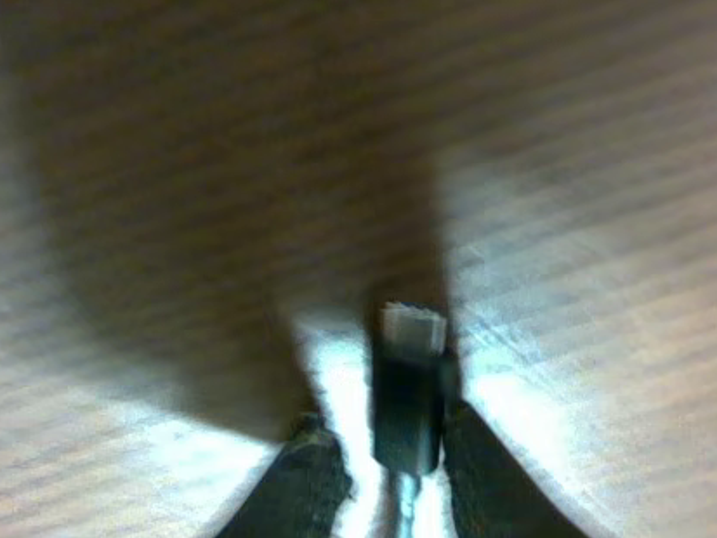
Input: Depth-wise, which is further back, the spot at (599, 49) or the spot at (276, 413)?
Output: That's the spot at (276, 413).
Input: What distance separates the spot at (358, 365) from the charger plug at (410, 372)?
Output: Roughly 0.009m in a straight line.
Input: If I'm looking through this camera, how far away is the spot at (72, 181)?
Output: The depth is 0.073m.
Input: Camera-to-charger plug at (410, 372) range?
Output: Around 0.085m.
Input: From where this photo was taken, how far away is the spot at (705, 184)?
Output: Roughly 0.080m from the viewpoint.
